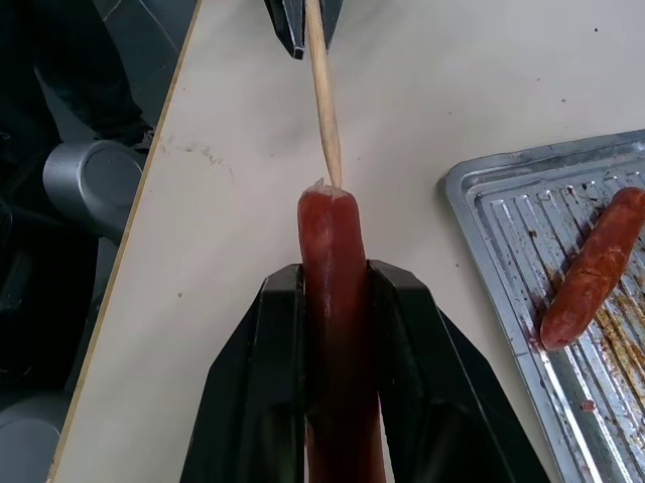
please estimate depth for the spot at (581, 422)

approx. 16 cm

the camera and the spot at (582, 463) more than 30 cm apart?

no

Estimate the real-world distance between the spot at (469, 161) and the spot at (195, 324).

approx. 16 cm

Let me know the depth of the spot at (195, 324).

approx. 19 cm

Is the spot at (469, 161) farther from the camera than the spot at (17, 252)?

no

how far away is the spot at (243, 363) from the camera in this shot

approx. 6 cm

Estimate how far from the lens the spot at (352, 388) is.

approx. 8 cm

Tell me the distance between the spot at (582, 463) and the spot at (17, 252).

approx. 36 cm

